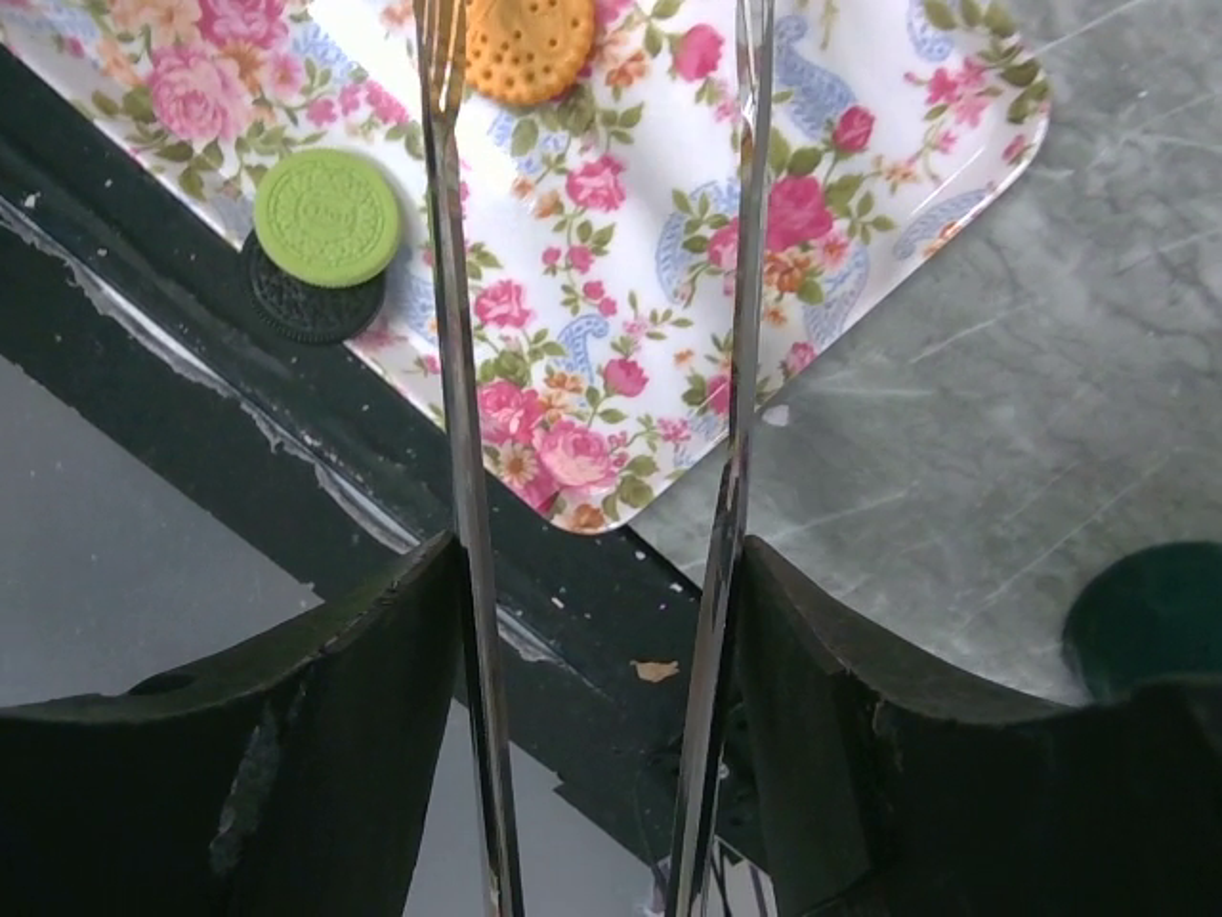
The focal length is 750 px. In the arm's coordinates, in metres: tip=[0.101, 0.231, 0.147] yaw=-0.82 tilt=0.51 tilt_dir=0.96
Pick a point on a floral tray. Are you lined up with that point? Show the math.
Floral tray: pixel (600, 191)
Going straight down, the gripper lands at: (656, 372)
Offset right in the picture ~ -0.019 m
Offset up in the picture ~ 0.062 m
Picture right, in the arm's axes = (cos(yaw), sin(yaw)) = (cos(-0.82), sin(-0.82)) = (0.682, -0.731)
Picture up, in the arm's axes = (-sin(yaw), cos(yaw)) = (0.731, 0.682)
Move = offset right * picture right + offset up * picture up = -0.019 * (0.682, -0.731) + 0.062 * (0.731, 0.682) = (0.032, 0.056) m
Goal = tip + move = (0.101, 0.231) + (0.032, 0.056) = (0.133, 0.287) m
Distance to move = sqrt(0.032**2 + 0.056**2) = 0.064 m
Lined up (within 0.02 m)? 0.064 >= 0.02, so no
